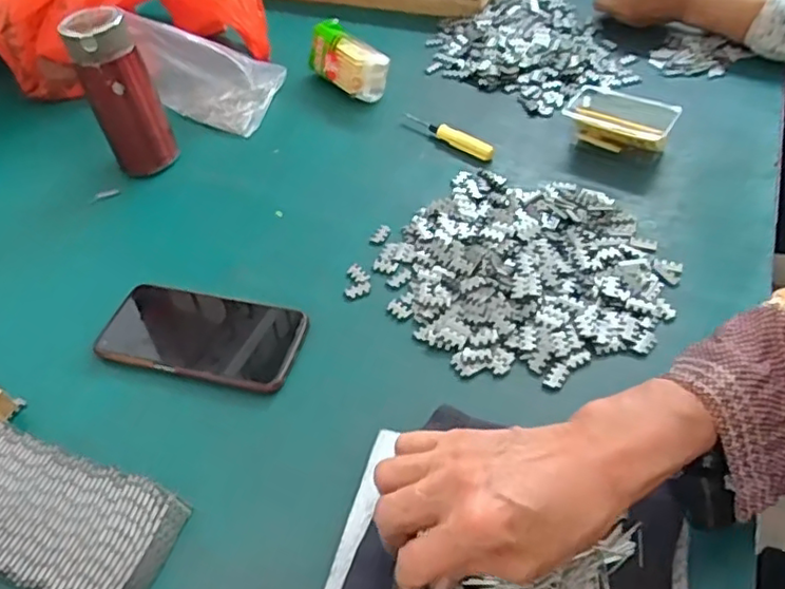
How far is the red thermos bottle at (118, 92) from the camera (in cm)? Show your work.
Edges: (84, 9), (155, 175)
Physical span across the view ≈ 18.2 cm
Span in the image = √((155 - 84)² + (175 - 9)²) = 181 px
Focal length ≈ 640 px
Distance from the camera = focal length × physical span / span in the image = 640 × 18.2 / 181 = 64.4 cm
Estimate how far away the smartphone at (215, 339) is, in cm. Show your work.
Edges: (110, 319), (296, 356)
Physical span across the view ≈ 15.5 cm
Span in the image = √((296 - 110)² + (356 - 319)²) = 190 px
Distance from the camera = focal length × physical span / span in the image = 640 × 15.5 / 190 = 52.2 cm
